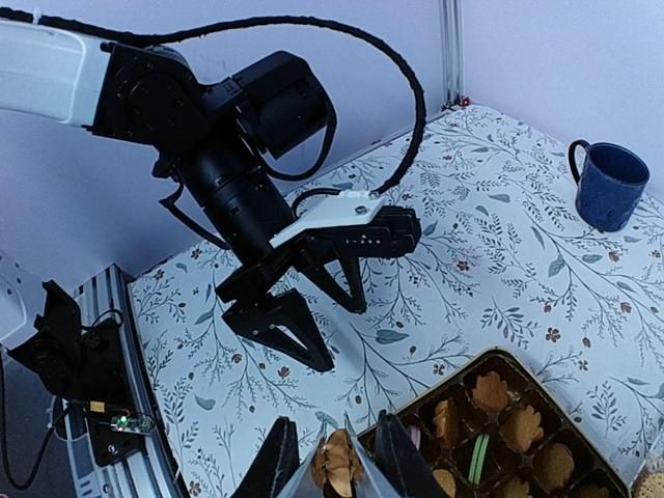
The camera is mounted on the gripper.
The point at [266, 365] sits 343 mm from the camera.
Seen from the camera, the point at [598, 367] lies at a depth of 263 mm.
The distance between the camera and the point at [326, 183] comes out to 530 mm.
